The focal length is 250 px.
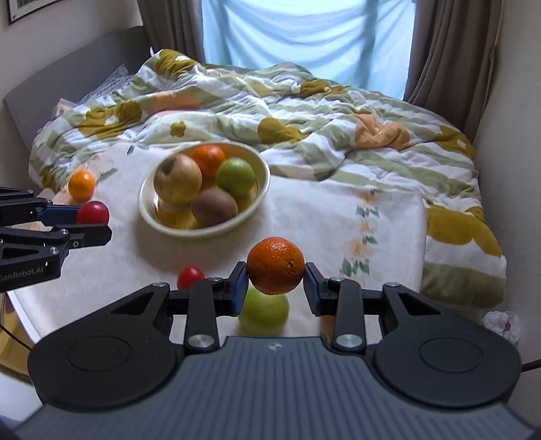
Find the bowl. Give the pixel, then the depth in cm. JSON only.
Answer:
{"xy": [264, 171], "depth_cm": 35.4}

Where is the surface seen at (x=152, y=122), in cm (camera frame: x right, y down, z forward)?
(-45.9, -32.2, 83.8)

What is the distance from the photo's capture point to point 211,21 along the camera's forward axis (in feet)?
4.143

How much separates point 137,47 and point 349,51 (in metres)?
1.353

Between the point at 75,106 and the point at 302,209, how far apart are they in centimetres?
126.5

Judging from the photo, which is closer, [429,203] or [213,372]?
[213,372]

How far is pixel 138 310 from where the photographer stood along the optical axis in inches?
3.01

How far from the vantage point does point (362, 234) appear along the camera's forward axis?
0.315 m

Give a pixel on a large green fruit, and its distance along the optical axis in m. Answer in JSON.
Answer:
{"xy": [264, 312], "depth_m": 0.210}

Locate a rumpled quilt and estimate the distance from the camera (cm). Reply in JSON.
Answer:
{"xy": [304, 101], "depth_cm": 100.9}

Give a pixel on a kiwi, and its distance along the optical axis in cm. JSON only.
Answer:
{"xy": [214, 202], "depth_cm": 29.8}

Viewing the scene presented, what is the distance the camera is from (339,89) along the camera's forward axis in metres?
1.062

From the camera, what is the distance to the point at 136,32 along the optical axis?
3.902 ft

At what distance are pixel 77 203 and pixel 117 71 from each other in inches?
50.79

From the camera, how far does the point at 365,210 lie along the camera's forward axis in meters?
0.345

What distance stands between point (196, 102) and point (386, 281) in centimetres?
93.2

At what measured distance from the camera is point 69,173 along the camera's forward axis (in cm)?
73.7

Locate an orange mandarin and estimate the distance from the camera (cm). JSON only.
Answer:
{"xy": [276, 266], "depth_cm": 12.4}

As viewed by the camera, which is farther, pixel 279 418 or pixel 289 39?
pixel 289 39

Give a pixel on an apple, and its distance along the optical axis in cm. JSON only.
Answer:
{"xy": [178, 178], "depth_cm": 30.6}

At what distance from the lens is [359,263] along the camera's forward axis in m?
0.286

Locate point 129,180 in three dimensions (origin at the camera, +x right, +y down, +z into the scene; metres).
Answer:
(-0.261, -0.050, 0.401)
